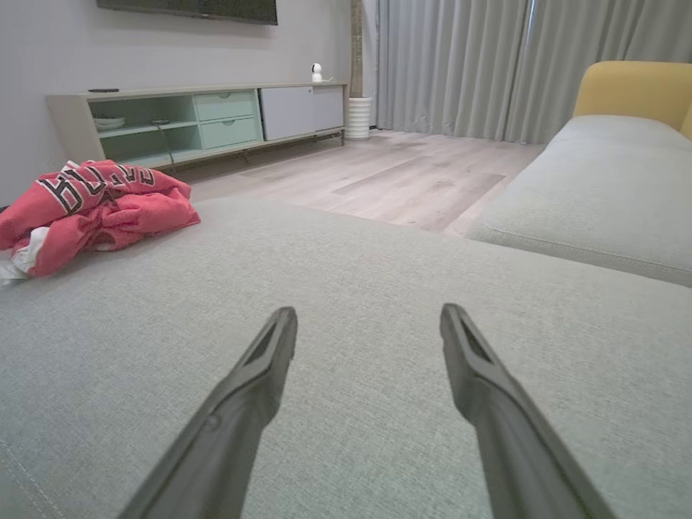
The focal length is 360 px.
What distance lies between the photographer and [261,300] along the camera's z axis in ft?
1.09

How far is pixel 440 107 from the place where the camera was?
12.012ft

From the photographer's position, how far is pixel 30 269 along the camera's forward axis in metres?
0.39

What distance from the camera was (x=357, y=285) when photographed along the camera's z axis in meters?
0.34

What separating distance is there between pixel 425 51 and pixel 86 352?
401.7cm

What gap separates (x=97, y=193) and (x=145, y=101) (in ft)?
6.44

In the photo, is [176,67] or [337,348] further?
[176,67]

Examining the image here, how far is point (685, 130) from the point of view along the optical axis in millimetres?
1814

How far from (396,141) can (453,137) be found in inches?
26.88

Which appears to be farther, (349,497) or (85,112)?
(85,112)

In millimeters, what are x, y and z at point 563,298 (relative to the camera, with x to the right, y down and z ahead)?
(200, 36, 314)

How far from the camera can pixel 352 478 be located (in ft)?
0.61

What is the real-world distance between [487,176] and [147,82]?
209.2cm

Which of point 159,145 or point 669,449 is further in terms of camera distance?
point 159,145

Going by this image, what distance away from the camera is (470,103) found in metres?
3.48

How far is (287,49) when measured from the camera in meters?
2.89

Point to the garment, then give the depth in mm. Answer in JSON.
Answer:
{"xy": [89, 212], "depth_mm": 435}

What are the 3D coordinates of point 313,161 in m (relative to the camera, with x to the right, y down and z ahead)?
(-0.230, -0.711, 2.664)
